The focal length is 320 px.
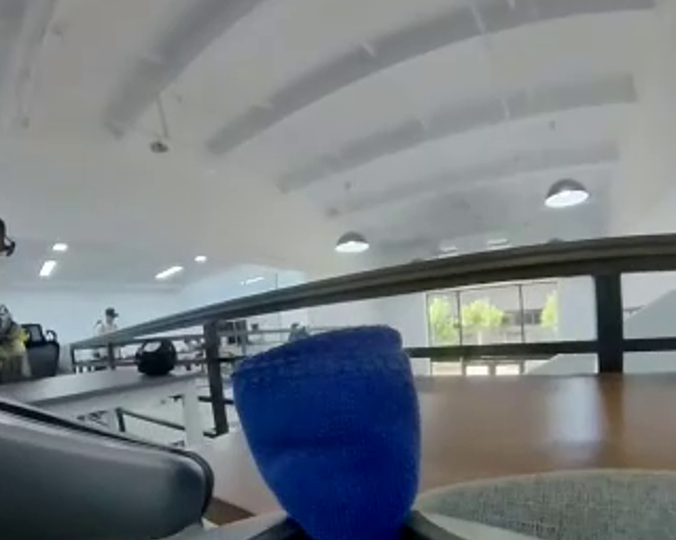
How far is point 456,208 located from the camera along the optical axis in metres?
6.147

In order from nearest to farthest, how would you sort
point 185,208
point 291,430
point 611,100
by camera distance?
point 291,430 → point 611,100 → point 185,208

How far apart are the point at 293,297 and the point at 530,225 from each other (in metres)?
6.218

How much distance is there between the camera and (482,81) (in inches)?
138.51

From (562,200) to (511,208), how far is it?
246.6 cm

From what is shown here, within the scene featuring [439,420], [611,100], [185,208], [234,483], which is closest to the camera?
[234,483]

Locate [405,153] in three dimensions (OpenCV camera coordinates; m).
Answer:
(0.998, -1.792, 4.884)

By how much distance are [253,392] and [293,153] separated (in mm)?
5091

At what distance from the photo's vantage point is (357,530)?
6.9 cm

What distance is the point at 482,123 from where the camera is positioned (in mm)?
4152

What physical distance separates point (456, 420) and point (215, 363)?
1.195 meters

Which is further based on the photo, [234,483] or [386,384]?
[234,483]

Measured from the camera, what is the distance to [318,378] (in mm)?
84

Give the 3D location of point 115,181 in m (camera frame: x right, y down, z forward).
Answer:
(-3.235, -1.451, 4.358)

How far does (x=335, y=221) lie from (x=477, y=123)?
10.783 feet

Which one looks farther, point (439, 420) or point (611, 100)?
point (611, 100)

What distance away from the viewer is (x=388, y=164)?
514.0 cm

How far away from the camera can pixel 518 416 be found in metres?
0.335

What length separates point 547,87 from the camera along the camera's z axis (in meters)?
3.388

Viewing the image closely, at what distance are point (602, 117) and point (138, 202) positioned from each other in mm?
6845

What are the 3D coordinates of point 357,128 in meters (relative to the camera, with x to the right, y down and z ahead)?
(0.243, -1.953, 4.424)

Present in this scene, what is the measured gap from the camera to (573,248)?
2.028ft

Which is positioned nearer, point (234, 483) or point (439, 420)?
point (234, 483)
